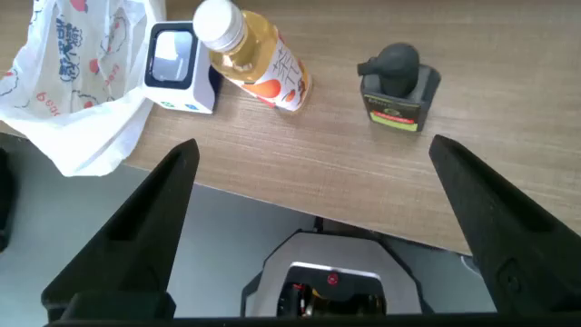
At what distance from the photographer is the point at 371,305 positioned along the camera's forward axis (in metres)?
0.777

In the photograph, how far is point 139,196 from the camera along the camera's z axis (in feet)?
0.279

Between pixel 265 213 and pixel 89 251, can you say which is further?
pixel 265 213

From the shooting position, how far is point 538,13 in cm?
32.1

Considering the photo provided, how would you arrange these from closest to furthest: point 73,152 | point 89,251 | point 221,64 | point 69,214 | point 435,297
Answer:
point 89,251 < point 221,64 < point 73,152 < point 435,297 < point 69,214

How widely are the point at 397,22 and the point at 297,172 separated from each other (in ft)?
0.751

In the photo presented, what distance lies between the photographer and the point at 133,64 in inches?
20.34

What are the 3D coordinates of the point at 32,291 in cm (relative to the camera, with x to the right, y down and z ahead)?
(-134.7, 67.7, 152.2)

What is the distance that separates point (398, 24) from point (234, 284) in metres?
1.083

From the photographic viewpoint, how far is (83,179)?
60.91 inches

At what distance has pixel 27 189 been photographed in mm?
1674

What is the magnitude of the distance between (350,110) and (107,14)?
483 mm

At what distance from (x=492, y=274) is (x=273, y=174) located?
12.83 inches

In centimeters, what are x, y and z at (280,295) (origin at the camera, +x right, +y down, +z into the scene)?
(-2.6, 36.2, 79.4)

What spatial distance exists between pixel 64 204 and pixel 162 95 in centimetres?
156.0

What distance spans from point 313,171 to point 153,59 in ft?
0.914

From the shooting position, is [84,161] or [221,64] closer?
[221,64]

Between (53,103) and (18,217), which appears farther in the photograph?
(18,217)

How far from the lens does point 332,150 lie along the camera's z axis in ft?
1.232

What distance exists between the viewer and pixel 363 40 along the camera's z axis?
15.14 inches

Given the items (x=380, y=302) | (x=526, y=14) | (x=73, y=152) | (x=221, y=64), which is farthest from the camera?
(x=380, y=302)

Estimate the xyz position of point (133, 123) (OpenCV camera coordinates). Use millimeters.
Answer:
(-252, -60, 472)

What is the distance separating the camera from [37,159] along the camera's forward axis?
1.695 meters
